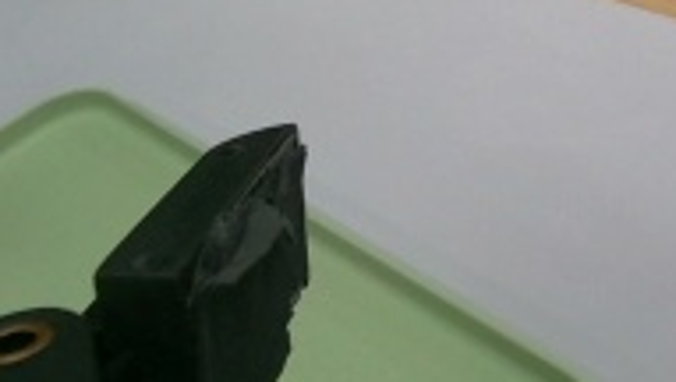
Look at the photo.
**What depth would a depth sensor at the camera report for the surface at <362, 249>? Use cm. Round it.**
34

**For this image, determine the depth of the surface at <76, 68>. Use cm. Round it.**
52

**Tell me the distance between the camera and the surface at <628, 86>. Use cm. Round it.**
38

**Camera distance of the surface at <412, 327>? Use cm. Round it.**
32

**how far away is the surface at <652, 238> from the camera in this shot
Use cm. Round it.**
32

